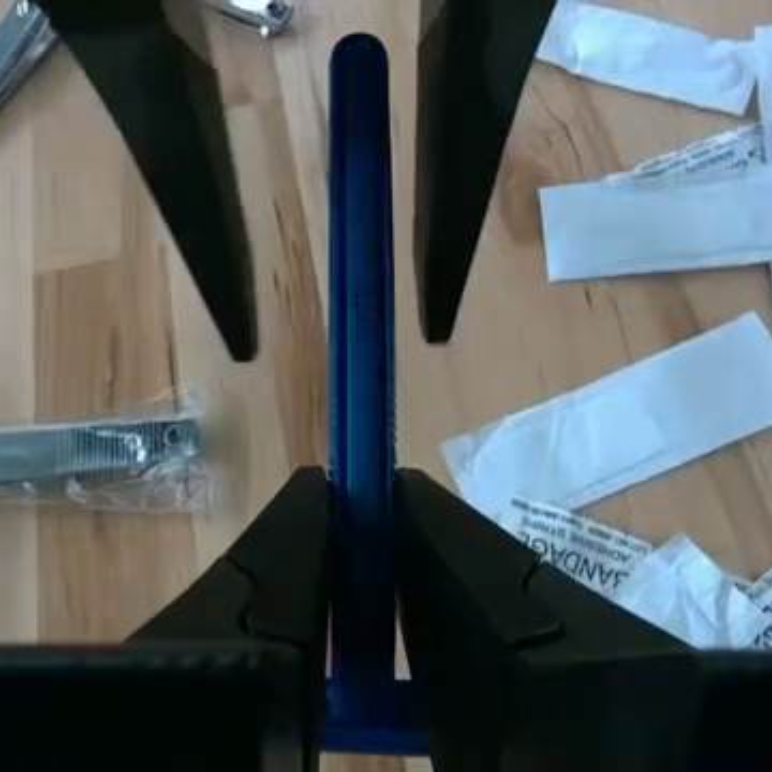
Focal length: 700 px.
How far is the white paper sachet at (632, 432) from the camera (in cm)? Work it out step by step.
Real size ≈ 2.7 cm
Opposite edges: (609, 377), (651, 475)
Apparent size = √((651 - 609)² + (475 - 377)²) = 107 px
Distance = focal length × real size / apparent size = 700 × 2.7 / 107 = 17.7 cm
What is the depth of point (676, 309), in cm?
18.7
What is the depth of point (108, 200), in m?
0.225
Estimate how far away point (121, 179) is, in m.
0.228
